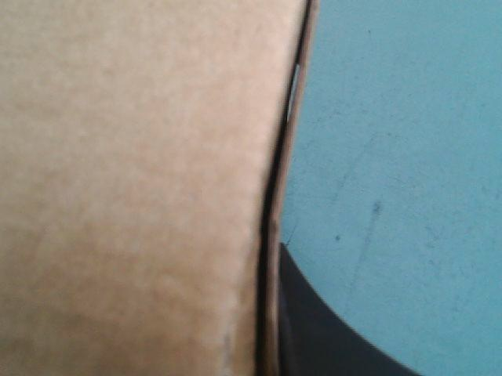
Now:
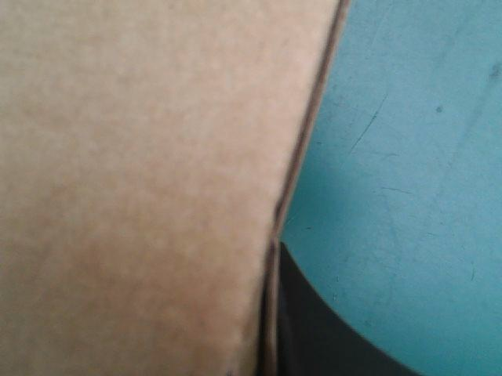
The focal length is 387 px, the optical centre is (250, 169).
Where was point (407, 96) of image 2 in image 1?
[308, 235]
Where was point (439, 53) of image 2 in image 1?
[328, 202]
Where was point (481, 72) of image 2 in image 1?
[359, 216]
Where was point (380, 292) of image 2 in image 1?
out of view
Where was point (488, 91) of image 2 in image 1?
[366, 230]
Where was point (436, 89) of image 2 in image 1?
[329, 229]
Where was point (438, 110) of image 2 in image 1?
[333, 246]
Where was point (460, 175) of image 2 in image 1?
[355, 299]
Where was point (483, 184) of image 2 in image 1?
[374, 306]
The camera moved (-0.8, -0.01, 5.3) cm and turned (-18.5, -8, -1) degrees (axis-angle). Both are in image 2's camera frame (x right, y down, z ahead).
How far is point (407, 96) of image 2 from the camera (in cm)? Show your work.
In image 1: (308, 235)
Lens distortion: small
Without the rotation = (308, 235) rotated by (18.5, 8, 1) degrees = (365, 110)
Disparity in x = 365 - 407 = -42 px
Pixels from centre = 365 - 250 = 115 px
Depth = (focal length * move right - pixels from centre * move ahead) / disparity = (387 * (-0.8) - 115 * 5.3) / (-42) = (-309.6 - 609.5) / (-42) = -919.1 / (-42) = 21.9 cm
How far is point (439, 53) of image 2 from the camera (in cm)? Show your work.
In image 1: (328, 202)
Lens distortion: small
Without the rotation = (328, 202) rotated by (18.5, 8, 1) degrees = (390, 76)
Disparity in x = 390 - 439 = -49 px
Pixels from centre = 390 - 250 = 140 px
Depth = (focal length * move right - pixels from centre * move ahead) / disparity = (387 * (-0.8) - 140 * 5.3) / (-49) = (-309.6 - 742) / (-49) = -1051.6 / (-49) = 21.5 cm
